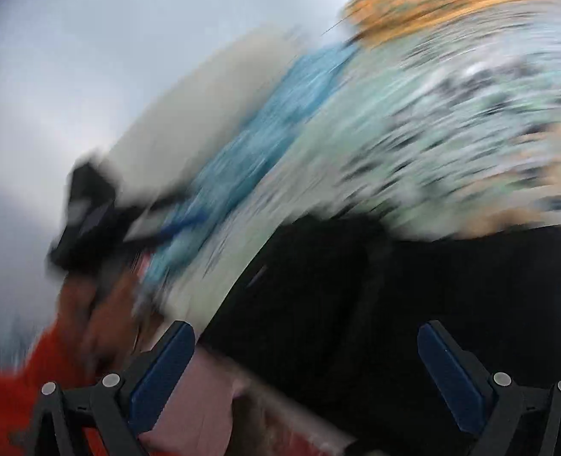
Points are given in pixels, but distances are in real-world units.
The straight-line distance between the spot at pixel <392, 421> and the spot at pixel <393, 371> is 3.9 centimetres.
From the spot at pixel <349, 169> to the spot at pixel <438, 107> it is 21.1 centimetres.
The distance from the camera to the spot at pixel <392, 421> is 13.7 centimetres.
